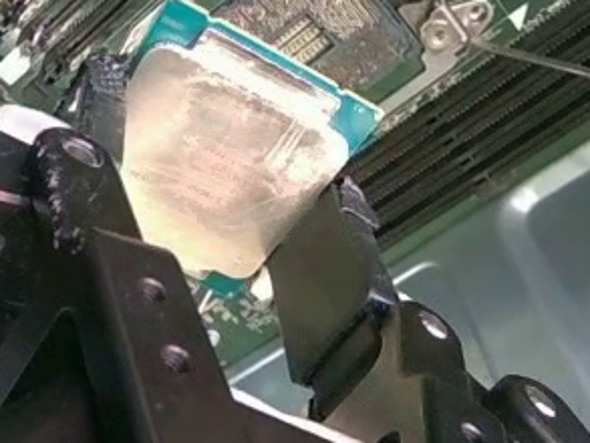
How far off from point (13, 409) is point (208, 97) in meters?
0.078

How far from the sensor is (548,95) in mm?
266

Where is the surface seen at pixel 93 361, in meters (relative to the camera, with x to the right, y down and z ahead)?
(-0.020, 0.014, 0.078)

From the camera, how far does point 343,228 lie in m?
0.144

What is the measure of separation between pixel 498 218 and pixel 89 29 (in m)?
0.151

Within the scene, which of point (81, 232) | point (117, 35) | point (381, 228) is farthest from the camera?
point (381, 228)

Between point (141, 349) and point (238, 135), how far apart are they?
0.073 metres

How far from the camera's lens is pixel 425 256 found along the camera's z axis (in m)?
0.294

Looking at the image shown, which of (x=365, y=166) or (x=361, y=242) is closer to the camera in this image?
(x=361, y=242)

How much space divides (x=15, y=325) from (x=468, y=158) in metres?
0.203

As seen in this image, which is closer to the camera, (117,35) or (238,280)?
(238,280)

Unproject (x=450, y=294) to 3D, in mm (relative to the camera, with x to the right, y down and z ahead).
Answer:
(50, 24, 278)

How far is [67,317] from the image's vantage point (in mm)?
86

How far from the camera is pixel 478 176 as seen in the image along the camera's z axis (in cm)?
28.0

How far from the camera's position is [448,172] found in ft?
0.918

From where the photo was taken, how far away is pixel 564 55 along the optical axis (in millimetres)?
259

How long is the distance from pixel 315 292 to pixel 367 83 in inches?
4.99

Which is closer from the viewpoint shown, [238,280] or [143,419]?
[143,419]

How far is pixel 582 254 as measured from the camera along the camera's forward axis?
0.849 ft

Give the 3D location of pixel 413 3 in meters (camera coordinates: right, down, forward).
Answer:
(0.034, -0.064, 0.243)

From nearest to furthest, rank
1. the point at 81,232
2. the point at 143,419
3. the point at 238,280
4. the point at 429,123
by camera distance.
the point at 143,419, the point at 81,232, the point at 238,280, the point at 429,123

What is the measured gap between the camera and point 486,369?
0.818 feet

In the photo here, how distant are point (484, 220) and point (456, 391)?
18.9 cm
